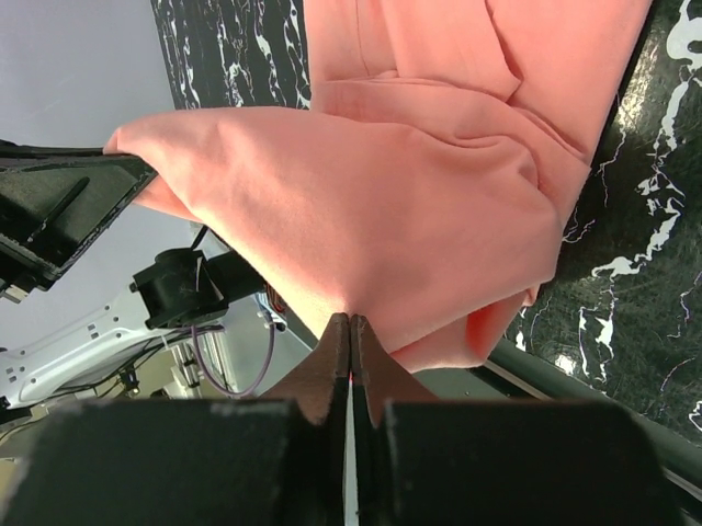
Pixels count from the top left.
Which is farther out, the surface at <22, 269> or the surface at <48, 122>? The farther one is the surface at <48, 122>.
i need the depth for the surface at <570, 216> I'd say 22.1 centimetres.
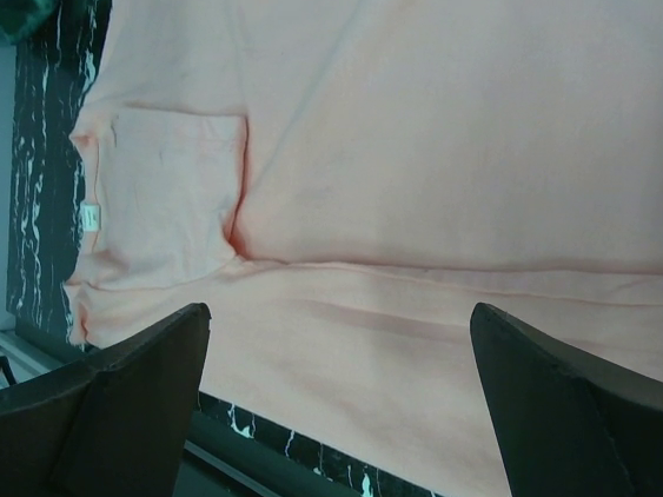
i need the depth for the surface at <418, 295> I'd say 22.1 centimetres.
